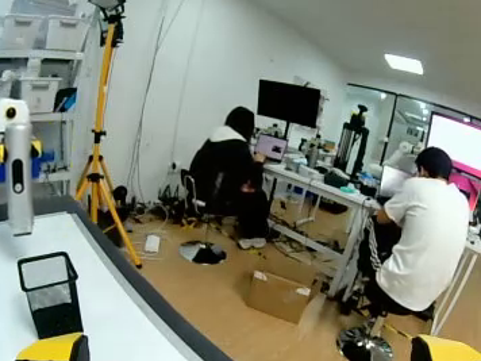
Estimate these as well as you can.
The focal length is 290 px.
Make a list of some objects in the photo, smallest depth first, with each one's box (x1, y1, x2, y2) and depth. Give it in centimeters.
black mesh pen holder: [18, 251, 82, 339], 31.8 cm
white plastic storage bin: [46, 15, 89, 51], 122.9 cm
white plastic storage bin: [20, 77, 61, 114], 129.6 cm
brown cardboard box: [246, 254, 316, 323], 156.5 cm
yellow tripod: [76, 22, 142, 269], 171.9 cm
laptop: [254, 134, 288, 162], 228.6 cm
black computer monitor: [257, 80, 320, 127], 238.0 cm

